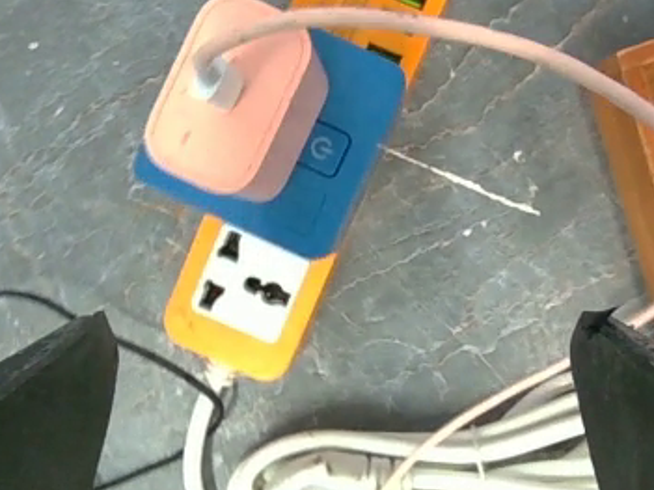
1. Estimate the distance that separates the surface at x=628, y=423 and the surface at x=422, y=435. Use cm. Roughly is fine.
About 18 cm
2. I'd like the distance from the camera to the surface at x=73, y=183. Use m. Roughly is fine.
About 0.32 m
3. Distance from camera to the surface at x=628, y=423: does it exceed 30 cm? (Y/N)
N
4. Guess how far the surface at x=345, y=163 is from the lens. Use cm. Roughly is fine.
About 26 cm
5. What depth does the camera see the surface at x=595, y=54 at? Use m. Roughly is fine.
About 0.30 m
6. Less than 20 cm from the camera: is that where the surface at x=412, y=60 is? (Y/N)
N
